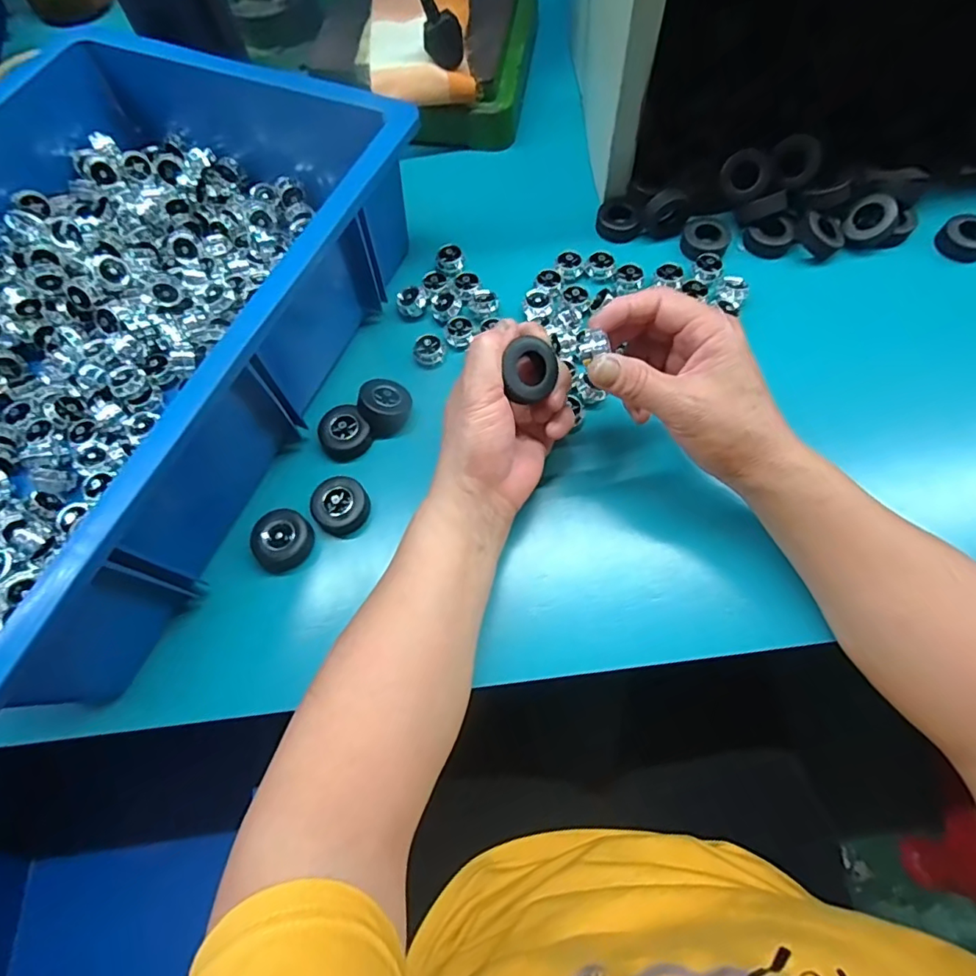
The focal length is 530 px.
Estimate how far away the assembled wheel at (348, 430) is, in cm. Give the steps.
Endpoints: (328, 411), (359, 456)
True span ≈ 4.0 cm
Span in pixels = √((359 - 328)² + (456 - 411)²) = 55 px
Depth = focal length × true span / span in pixels = 530 × 4.0 / 55 = 38.5 cm
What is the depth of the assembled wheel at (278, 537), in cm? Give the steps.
Endpoints: (282, 509), (282, 574)
True span ≈ 4.3 cm
Span in pixels = 574 - 509 = 65 px
Depth = focal length × true span / span in pixels = 530 × 4.3 / 65 = 35.1 cm
